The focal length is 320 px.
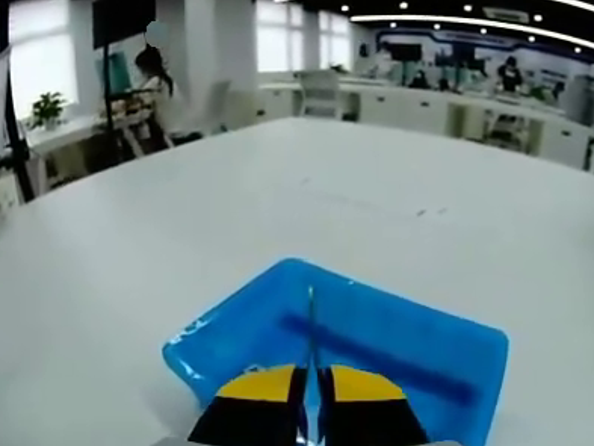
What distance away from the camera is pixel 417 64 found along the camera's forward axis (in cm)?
451.5

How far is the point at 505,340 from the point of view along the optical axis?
14.7 centimetres

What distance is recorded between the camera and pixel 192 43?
3.709 meters

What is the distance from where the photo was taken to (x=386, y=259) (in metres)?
0.323

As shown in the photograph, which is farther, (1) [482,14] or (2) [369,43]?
(2) [369,43]

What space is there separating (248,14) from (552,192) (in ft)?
14.883

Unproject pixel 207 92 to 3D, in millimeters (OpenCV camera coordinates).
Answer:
(-626, -896, 2034)

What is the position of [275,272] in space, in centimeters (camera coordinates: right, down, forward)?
(-1.5, 3.6, 22.6)

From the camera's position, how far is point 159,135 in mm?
2184

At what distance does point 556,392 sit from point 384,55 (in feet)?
18.337

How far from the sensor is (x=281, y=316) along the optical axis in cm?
23.7

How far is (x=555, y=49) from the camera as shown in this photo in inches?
131.50

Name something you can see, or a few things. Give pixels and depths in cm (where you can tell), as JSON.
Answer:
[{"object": "container", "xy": [396, 339], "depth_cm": 19.5}, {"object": "tweezers", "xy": [312, 348]}]

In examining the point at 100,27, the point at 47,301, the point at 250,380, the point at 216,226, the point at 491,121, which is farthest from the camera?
the point at 491,121

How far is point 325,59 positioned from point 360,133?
16.872 feet

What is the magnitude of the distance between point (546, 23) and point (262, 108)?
193.58 inches

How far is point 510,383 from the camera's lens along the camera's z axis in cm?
17.1

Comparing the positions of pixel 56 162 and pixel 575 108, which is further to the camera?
pixel 56 162
